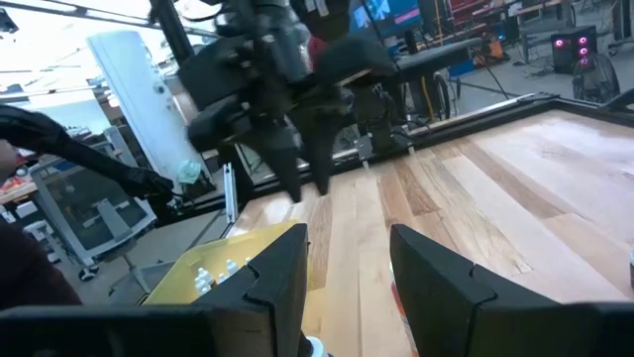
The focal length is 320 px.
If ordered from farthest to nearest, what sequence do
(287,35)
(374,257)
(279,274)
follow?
1. (374,257)
2. (287,35)
3. (279,274)

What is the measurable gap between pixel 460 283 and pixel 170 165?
12.287 ft

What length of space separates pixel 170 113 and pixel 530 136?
3516 millimetres

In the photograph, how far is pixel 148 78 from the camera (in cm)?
326.9

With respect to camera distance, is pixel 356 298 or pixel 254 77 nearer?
pixel 254 77

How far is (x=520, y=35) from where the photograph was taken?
12.782 feet

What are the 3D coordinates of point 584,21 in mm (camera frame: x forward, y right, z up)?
(3689, 3101, 1840)

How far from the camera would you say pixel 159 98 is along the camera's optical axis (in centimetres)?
335.9

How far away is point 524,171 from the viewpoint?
485 mm

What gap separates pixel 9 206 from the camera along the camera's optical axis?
2.007 metres

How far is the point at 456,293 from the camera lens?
0.063 m

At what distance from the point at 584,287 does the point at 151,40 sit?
3.881 meters

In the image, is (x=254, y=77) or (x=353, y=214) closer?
(x=254, y=77)

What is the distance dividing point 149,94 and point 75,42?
3.366ft

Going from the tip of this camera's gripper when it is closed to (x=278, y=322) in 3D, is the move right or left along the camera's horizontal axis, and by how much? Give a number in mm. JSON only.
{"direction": "left", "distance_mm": 18}

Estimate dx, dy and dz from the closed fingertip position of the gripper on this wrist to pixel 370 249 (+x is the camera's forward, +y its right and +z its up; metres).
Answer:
(0.326, 0.062, -0.075)

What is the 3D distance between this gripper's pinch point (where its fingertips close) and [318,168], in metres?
0.155

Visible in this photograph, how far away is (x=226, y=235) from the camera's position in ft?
2.115

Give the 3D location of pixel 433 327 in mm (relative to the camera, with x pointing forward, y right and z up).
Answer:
(74, 27, -34)

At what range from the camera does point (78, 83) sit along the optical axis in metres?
3.572

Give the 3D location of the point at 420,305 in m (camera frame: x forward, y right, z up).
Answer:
(0.081, 0.026, -0.032)

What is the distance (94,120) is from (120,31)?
47.87 inches

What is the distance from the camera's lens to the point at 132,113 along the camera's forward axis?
3185mm

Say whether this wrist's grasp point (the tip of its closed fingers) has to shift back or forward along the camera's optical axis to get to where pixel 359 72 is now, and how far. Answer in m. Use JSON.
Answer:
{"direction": "forward", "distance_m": 0.108}

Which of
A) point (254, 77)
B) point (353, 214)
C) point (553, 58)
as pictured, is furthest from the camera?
point (553, 58)

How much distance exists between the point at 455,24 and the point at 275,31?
4259mm

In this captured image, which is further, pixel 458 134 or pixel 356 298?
pixel 458 134
